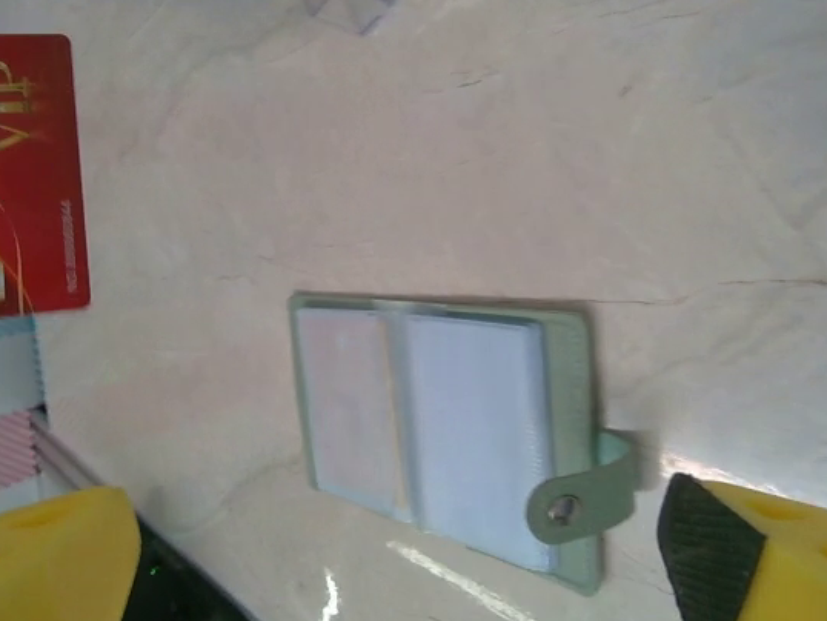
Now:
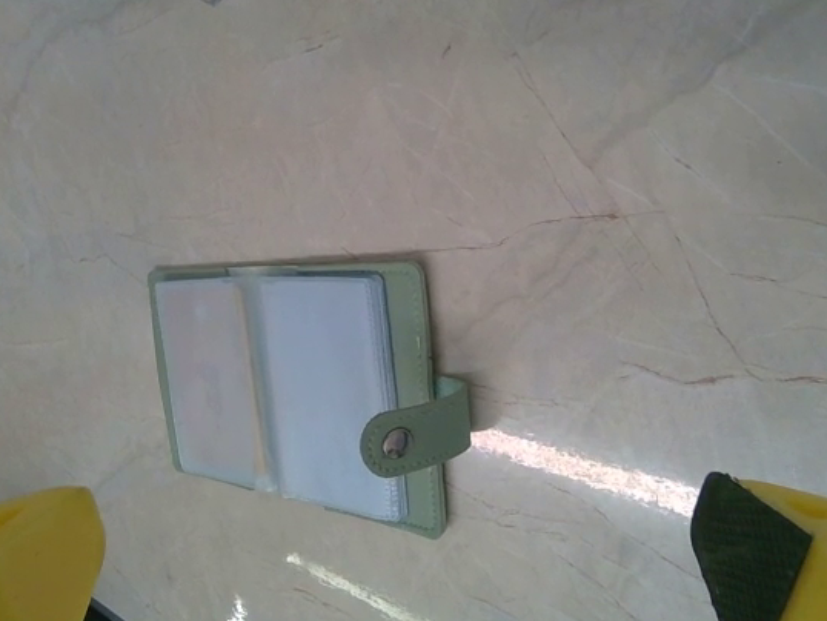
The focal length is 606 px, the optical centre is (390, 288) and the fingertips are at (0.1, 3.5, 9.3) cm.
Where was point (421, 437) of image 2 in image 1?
[587, 504]
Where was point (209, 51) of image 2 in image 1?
[357, 82]
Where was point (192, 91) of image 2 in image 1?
[338, 122]
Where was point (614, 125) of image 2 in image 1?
out of view
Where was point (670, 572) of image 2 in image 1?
out of view
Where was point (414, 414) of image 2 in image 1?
[581, 481]
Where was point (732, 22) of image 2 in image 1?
out of view
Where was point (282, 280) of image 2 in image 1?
[430, 319]
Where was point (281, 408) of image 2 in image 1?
[426, 447]
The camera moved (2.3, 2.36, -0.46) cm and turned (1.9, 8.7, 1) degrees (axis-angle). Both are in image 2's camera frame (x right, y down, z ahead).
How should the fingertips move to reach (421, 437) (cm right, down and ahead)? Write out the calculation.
Match in image 1: (587, 504)
Lens distortion: small
Without the rotation = (587, 504) rotated by (-1.9, -8.7, -1) degrees = (495, 516)
Shift in y = 516 - 437 = 79 px
Pixels from centre = 516 - 288 = 228 px
Depth = (focal length × move down - pixels from centre × move ahead) / shift = (606 × 2.36 - 228 × (-0.46)) / 79 = (1430.16 - (-104.88)) / 79 = 1535.04 / 79 = 19.4 cm
Right of the camera = (x - centre x) × depth / focal length = (421 - 390) × 19.4 / 606 = 1.0 cm
Down from the camera = (y - centre y) × depth / focal length = (437 - 288) × 19.4 / 606 = 4.8 cm
Offset = (right, down, depth) - fingertips = (1.0, 4.8, 19.4) - (0.1, 3.5, 9.3) = (0.9, 1.3, 10.1) cm
Is that point where the fingertips would close? no
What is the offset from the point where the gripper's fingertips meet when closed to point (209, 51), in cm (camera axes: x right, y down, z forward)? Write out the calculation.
Match in image 1: (357, 82)
Lens distortion: small
Without the rotation = (357, 82) rotated by (-1.9, -8.7, -1) degrees = (261, 102)
Shift in x = 261 - 209 = 52 px
Pixels from centre = 261 - 390 = -129 px
Depth = (focal length × move right - pixels from centre × move ahead) / shift = (606 × 2.3 - (-129) × (-0.46)) / 52 = (1393.8 - 59.34) / 52 = 1334.46 / 52 = 25.7 cm
Right of the camera = (x - centre x) × depth / focal length = (209 - 390) × 25.7 / 606 = -7.7 cm
Down from the camera = (y - centre y) × depth / focal length = (51 - 288) × 25.7 / 606 = -10.1 cm
Offset = (right, down, depth) - fingertips = (-7.7, -10.1, 25.7) - (0.1, 3.5, 9.3) = (-7.8, -13.6, 16.4) cm
Is that point where the fingertips would close? no
